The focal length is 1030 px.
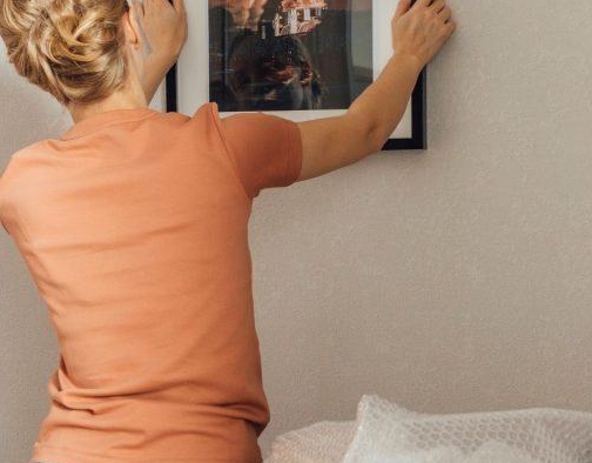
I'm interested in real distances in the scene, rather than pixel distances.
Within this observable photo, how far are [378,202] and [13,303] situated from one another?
2.19ft

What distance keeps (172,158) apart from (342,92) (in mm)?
488

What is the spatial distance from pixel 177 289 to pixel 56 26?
35cm

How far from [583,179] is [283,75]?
50 cm

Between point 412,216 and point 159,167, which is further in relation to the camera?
point 412,216

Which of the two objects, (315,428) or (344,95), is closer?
(315,428)

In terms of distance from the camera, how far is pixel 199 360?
1.24 meters

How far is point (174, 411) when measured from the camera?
1221 millimetres

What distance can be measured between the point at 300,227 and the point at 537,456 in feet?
2.32

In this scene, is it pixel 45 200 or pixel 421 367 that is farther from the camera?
pixel 421 367

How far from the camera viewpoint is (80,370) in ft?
4.18

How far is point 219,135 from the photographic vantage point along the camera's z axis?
1.28 metres

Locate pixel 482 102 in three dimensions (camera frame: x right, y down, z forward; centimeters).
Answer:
(29, -20, 160)

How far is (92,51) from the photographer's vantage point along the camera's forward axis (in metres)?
1.24

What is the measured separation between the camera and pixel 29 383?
5.94 feet

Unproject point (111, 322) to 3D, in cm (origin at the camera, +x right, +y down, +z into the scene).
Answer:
(-22, 11, 124)

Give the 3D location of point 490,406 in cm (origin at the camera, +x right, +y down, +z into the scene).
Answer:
(30, 27, 161)

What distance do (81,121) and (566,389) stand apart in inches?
32.7

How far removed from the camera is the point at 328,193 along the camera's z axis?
5.48ft

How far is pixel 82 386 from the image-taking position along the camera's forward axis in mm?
1279

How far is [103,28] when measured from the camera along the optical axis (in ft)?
4.12
